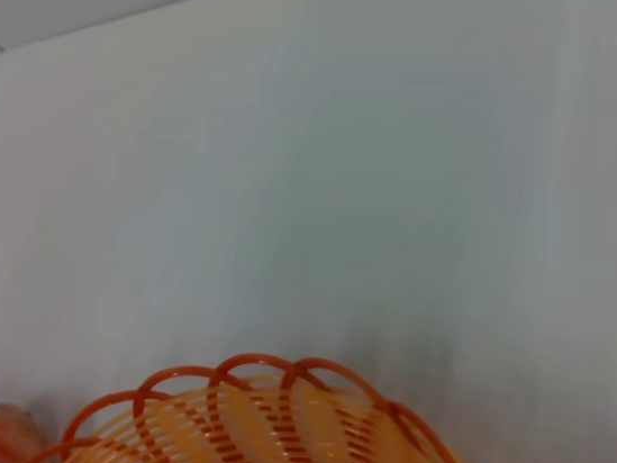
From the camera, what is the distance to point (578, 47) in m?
0.285

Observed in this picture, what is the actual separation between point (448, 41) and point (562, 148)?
85 millimetres

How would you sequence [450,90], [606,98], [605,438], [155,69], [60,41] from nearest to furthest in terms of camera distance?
[605,438], [606,98], [450,90], [155,69], [60,41]

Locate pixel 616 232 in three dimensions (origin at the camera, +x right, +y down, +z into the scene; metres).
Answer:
(0.112, 0.000, 0.245)

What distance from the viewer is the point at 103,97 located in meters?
0.448

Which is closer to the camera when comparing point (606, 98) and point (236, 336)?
point (606, 98)

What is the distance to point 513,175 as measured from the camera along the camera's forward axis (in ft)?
0.902

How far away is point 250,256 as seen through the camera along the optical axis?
328 millimetres

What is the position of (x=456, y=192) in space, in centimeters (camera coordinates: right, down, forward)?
(6.2, -1.6, 28.5)

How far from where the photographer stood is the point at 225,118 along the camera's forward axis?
1.244ft

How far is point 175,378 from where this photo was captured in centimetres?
31.3

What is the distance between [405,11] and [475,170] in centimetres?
10.6

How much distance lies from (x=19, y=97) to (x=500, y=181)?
1.215 feet

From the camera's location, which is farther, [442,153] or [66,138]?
[66,138]

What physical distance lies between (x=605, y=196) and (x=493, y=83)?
76 millimetres

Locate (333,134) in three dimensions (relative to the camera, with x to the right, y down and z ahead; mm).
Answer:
(12, -48, 334)

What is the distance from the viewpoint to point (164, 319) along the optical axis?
1.109 feet

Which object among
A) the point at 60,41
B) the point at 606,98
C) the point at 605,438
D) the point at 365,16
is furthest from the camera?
the point at 60,41

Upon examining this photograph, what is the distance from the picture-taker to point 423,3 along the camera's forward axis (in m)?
0.341

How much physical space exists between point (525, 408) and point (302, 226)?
0.433ft

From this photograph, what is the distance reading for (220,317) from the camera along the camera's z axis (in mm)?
321

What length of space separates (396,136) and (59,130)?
0.250 m

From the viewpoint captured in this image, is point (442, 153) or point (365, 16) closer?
point (442, 153)
